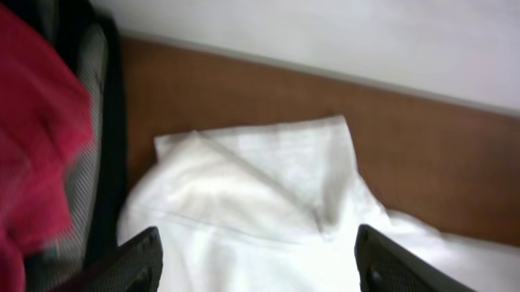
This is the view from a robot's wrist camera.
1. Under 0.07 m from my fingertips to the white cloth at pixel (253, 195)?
No.
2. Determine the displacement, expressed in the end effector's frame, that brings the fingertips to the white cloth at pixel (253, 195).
Left by 0.006 m, down by 0.070 m, forward by 0.121 m.
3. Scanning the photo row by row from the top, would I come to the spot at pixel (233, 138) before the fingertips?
Yes.
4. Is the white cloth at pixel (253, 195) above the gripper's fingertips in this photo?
Yes.
